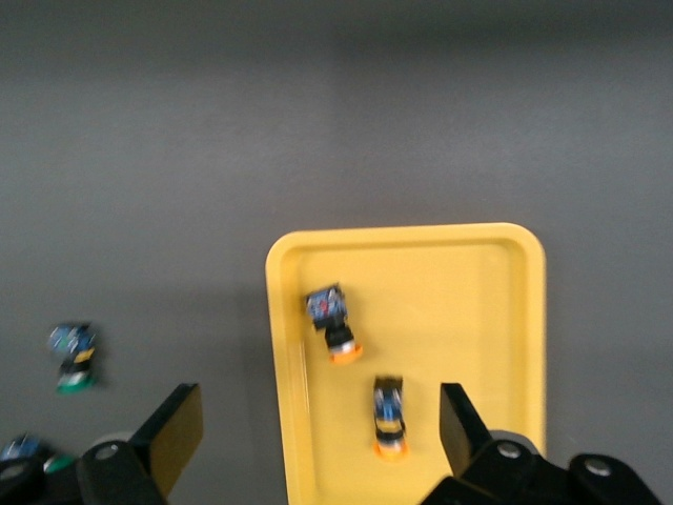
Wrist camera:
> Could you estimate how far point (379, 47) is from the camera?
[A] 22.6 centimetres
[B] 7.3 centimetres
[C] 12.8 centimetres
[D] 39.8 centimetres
D
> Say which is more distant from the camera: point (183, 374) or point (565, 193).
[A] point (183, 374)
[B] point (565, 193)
A
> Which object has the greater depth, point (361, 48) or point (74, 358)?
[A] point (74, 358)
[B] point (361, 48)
A
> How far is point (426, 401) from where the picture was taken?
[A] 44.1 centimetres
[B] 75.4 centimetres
A
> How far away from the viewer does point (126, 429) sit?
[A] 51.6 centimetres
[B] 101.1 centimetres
A
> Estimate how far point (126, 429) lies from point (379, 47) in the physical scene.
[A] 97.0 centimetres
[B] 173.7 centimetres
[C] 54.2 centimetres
C
